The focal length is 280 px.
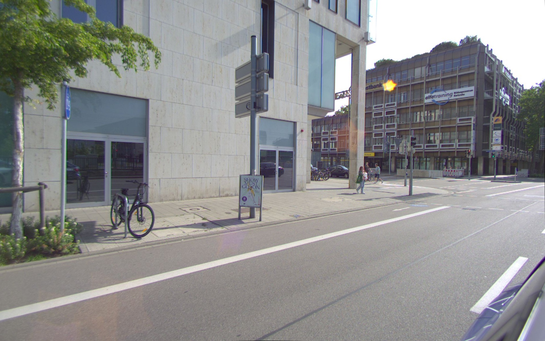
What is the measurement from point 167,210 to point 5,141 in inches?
186

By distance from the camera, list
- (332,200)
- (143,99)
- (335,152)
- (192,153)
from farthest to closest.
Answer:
(335,152) → (332,200) → (192,153) → (143,99)

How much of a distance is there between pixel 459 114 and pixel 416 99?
8.18m

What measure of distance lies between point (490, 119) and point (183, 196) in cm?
5435

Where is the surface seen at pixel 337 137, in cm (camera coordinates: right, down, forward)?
(1654, -682, 6748)

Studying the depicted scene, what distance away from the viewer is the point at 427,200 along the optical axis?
43.6ft

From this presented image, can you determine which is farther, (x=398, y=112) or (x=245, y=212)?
(x=398, y=112)

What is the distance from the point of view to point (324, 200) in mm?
11856

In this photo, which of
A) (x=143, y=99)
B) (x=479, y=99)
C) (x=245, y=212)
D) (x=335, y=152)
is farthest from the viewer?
(x=335, y=152)

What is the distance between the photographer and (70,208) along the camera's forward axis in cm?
851

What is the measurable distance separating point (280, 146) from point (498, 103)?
54528 millimetres

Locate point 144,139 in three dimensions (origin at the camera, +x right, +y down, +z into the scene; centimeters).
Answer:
(-439, -96, 997)

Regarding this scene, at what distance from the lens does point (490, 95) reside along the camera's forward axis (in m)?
44.6

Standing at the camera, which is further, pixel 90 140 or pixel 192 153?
pixel 192 153

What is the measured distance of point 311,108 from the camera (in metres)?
16.1

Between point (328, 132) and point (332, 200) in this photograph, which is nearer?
point (332, 200)

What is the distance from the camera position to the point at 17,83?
6139mm

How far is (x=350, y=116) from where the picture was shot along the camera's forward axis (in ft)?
63.4

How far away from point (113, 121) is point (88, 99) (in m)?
0.93

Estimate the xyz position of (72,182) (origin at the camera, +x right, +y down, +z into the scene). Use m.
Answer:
(-6.01, 0.46, 8.64)

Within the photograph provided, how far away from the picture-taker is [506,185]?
2203 cm

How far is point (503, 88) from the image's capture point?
45530 millimetres

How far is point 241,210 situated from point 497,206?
32.3 ft
